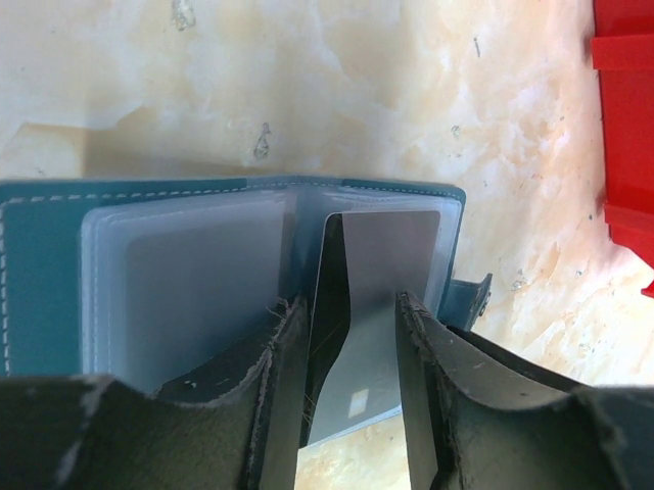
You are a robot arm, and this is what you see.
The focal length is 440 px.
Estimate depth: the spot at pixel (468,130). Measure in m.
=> 0.171
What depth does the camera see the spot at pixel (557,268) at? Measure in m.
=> 0.237
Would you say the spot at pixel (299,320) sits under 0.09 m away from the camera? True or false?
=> false
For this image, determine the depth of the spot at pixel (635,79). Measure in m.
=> 0.187
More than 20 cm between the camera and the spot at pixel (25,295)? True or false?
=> false
